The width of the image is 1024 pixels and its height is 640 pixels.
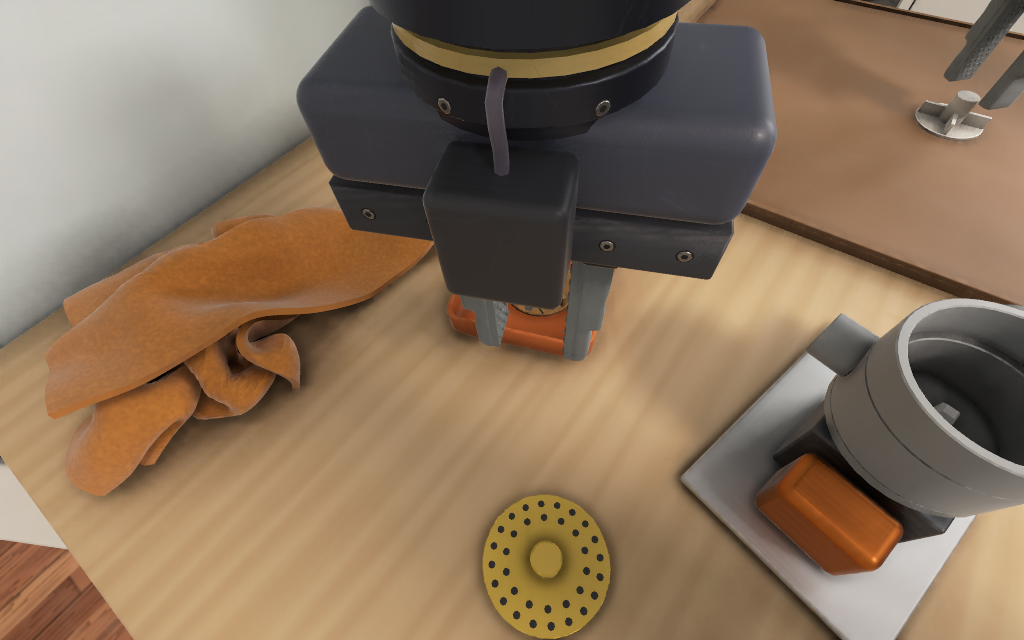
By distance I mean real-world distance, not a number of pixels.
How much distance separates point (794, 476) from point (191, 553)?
315mm

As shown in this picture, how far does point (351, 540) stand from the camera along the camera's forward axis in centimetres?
24.9

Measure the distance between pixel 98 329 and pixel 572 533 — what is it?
0.296 m

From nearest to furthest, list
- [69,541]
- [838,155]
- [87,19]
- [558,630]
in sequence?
1. [558,630]
2. [69,541]
3. [87,19]
4. [838,155]

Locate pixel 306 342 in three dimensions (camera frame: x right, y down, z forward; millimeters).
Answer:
(-144, 16, 321)

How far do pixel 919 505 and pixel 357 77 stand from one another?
261 millimetres

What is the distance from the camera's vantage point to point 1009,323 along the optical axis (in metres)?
0.188

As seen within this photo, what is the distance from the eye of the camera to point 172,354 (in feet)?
0.838

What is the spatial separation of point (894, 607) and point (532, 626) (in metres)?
0.171

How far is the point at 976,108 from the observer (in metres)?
0.415

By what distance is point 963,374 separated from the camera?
211mm

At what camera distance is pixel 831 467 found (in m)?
0.216

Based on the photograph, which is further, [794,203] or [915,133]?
[915,133]

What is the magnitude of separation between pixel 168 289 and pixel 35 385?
134mm

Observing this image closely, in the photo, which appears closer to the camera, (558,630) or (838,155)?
(558,630)

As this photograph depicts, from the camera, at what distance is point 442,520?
0.253 metres

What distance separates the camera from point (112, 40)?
30.4 centimetres

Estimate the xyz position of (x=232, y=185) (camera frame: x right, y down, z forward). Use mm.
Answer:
(-254, -122, 415)

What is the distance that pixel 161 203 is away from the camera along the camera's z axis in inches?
14.74

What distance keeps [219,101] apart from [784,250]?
464 mm

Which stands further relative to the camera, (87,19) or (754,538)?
(87,19)

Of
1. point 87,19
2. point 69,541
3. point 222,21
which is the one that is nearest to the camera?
point 69,541

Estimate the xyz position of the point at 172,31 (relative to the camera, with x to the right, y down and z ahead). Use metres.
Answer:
(-0.243, -0.207, 0.327)
